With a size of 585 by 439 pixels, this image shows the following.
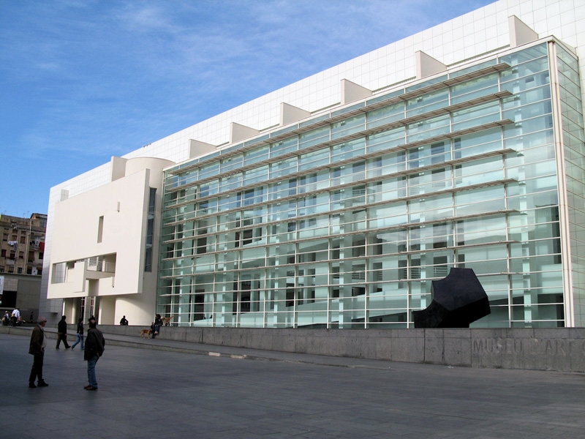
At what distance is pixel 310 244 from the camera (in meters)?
34.5

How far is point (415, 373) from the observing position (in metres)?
17.4

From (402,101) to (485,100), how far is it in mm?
4865

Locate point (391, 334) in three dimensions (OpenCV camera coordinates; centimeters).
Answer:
(393, 457, 2291)

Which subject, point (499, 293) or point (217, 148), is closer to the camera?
point (499, 293)

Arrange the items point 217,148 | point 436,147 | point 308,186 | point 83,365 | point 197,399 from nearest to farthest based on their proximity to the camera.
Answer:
point 197,399, point 83,365, point 436,147, point 308,186, point 217,148

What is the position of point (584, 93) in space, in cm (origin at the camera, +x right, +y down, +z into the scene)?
(1382, -597, 2733)

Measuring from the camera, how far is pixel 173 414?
9453mm

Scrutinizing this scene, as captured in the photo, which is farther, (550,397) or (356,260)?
(356,260)

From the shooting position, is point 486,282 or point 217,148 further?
point 217,148

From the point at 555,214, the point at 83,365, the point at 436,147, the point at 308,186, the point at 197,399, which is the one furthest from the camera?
the point at 308,186

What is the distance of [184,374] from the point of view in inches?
642

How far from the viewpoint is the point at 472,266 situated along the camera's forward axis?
1059 inches

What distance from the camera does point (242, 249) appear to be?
38594mm

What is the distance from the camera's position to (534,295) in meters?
24.6

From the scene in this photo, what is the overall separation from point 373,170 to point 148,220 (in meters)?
21.5

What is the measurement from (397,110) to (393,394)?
21545 millimetres

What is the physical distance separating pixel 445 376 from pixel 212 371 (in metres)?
6.86

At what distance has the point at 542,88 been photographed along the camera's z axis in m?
25.7

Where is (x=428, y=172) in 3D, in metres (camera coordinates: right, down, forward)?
(6.93, -2.40, 29.34)

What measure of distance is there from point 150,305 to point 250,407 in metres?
36.8

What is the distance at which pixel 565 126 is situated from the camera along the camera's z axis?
25.5 metres

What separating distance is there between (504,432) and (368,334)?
15.8 m
